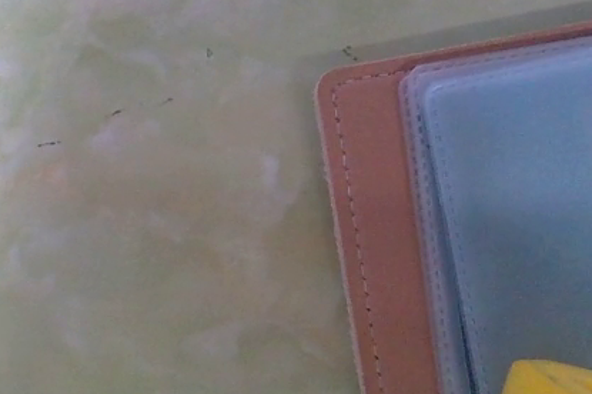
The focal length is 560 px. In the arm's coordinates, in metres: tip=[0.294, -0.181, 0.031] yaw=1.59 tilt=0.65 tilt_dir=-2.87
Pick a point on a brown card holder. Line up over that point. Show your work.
Brown card holder: pixel (363, 134)
Going straight down, the gripper lands at: (238, 336)
Gap right in the picture ≈ 0.024 m
Gap up in the picture ≈ 0.039 m
Picture right, in the arm's axes = (cos(yaw), sin(yaw)) = (cos(1.59), sin(1.59)) = (-0.019, 1.000)
Picture up, in the arm's axes = (-sin(yaw), cos(yaw)) = (-1.000, -0.019)
Move = gap right × picture right + gap up × picture up = 0.024 × (-0.019, 1.000) + 0.039 × (-1.000, -0.019) = (-0.039, 0.023) m
New position = tip + move = (0.294, -0.181) + (-0.039, 0.023) = (0.255, -0.158) m
Distance to move = √((-0.039)² + 0.023²) = 0.045 m
Lined up before the move (within 0.02 m)? 0.045 ≥ 0.02, so no
